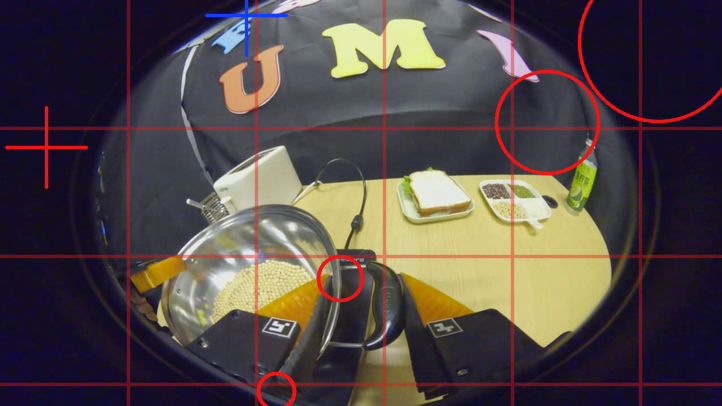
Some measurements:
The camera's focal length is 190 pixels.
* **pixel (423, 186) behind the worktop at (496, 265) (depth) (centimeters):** 15.7
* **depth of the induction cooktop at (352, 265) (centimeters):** 20.3
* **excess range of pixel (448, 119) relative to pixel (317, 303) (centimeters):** 35.7
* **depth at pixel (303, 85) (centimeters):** 43.7
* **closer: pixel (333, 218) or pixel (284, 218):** pixel (284, 218)
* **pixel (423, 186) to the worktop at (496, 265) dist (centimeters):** 22.9
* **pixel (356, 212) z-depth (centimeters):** 38.5
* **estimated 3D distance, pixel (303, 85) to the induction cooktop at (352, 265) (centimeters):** 59.7
